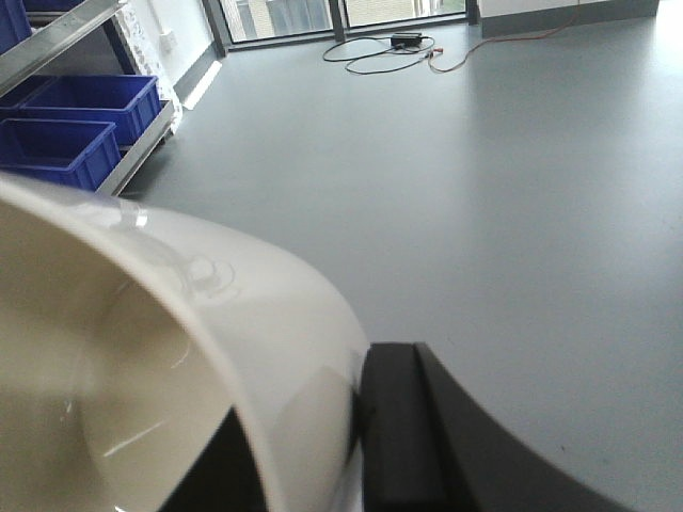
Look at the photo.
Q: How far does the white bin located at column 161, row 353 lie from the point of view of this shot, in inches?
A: 6.6 inches
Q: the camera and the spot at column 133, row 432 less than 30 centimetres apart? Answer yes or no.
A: Yes
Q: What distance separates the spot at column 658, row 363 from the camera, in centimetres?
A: 118.6 centimetres
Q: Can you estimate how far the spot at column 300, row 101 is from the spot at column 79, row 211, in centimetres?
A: 264.0 centimetres
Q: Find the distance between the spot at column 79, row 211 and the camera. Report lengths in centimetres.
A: 10.0 centimetres
